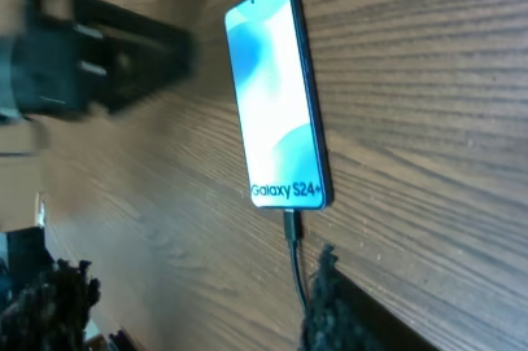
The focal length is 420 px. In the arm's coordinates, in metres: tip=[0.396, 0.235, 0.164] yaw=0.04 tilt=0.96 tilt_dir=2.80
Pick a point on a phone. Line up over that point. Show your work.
Phone: pixel (288, 170)
Where the gripper would land: (496, 180)
Gap right in the picture ≈ -0.124 m
Gap up in the picture ≈ -0.016 m, ignoring height (the point only appears above the landing spot because of the viewpoint)
Picture right, in the arm's axes = (cos(yaw), sin(yaw)) = (cos(0.04), sin(0.04)) = (0.999, 0.040)
Picture up, in the arm's axes = (-sin(yaw), cos(yaw)) = (-0.040, 0.999)
Move = gap right × picture right + gap up × picture up = -0.124 × (0.999, 0.040) + (-0.016) × (-0.040, 0.999) = (-0.123, -0.021) m
New position = tip + move = (0.396, 0.235) + (-0.123, -0.021) = (0.273, 0.214) m
Length of the move = √((-0.123)² + (-0.021)²) = 0.125 m
Already lined up (within 0.02 m)? 0.125 ≥ 0.02, so no
